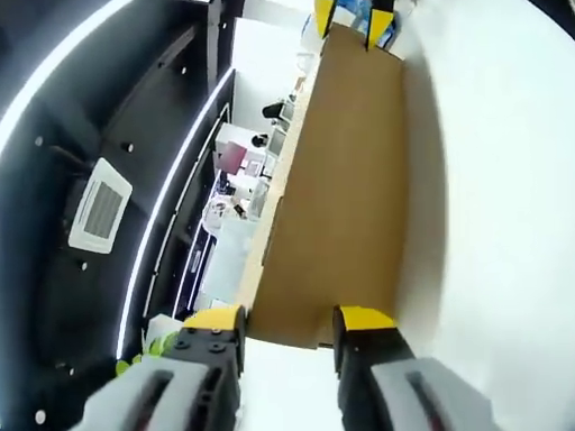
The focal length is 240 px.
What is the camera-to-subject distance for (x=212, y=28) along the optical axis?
3226 millimetres

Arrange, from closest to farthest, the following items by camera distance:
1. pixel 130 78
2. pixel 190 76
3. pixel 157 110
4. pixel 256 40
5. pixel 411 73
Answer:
1. pixel 411 73
2. pixel 130 78
3. pixel 157 110
4. pixel 190 76
5. pixel 256 40

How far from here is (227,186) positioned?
3.80 meters

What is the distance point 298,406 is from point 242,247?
1.04m

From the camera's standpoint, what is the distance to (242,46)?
4.25 m

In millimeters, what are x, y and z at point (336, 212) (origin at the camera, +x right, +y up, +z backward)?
(29, 2, -136)

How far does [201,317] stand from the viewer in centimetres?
9.1

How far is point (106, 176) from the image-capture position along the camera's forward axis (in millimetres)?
1964

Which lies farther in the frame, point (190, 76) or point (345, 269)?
point (190, 76)

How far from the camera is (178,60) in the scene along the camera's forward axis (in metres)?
2.76

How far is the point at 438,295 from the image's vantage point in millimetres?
108

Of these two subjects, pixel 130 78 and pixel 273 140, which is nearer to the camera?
pixel 130 78

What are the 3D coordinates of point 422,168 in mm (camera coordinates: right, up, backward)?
(102, 34, -155)

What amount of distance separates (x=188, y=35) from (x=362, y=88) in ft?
13.27

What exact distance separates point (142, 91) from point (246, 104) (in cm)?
350.1

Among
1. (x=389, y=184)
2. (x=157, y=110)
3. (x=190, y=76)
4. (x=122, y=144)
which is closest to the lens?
(x=389, y=184)

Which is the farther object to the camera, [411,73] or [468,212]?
[411,73]

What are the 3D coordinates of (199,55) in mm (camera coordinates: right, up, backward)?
(-1594, 2868, -3323)

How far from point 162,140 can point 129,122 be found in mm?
1010

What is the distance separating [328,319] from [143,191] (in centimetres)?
383.9

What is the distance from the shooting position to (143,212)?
3.36 metres

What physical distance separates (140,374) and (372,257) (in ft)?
0.43

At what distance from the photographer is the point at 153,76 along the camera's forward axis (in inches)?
93.95
